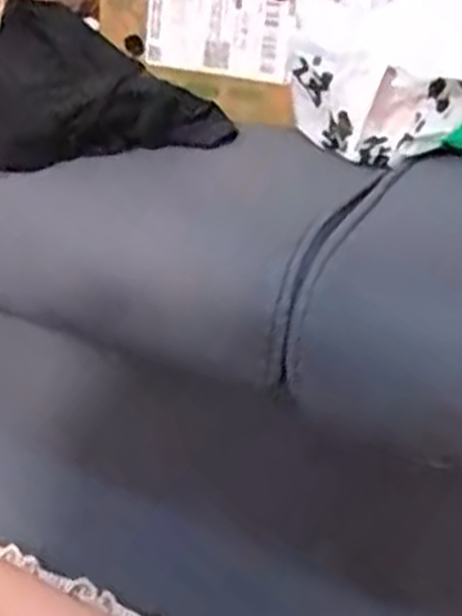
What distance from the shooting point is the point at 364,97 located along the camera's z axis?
2.068 feet

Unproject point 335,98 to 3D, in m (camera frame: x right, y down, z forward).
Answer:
(0.075, -0.151, 0.629)

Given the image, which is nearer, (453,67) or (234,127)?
(453,67)

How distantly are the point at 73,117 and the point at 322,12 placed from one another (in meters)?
0.200

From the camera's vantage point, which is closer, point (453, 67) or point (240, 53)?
point (453, 67)

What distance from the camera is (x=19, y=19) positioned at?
2.286ft

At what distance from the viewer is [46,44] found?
0.685 metres

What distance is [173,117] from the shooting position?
66.1 centimetres

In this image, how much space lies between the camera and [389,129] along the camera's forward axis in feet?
2.116

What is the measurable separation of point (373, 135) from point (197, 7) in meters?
0.176

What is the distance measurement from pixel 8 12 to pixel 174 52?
142 millimetres

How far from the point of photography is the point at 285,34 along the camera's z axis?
66.0cm

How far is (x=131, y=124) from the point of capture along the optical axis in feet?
2.111

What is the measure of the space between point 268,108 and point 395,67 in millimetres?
110

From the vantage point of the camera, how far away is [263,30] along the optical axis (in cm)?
67.5

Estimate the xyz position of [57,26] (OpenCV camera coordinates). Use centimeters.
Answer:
(-14.2, -23.0, 69.9)

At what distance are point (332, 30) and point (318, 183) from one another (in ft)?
0.382

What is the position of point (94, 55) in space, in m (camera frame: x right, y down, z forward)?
(-0.108, -0.201, 0.684)

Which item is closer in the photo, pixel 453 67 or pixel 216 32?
pixel 453 67

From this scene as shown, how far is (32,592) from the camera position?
1.396 feet

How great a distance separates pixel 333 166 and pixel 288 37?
4.14 inches
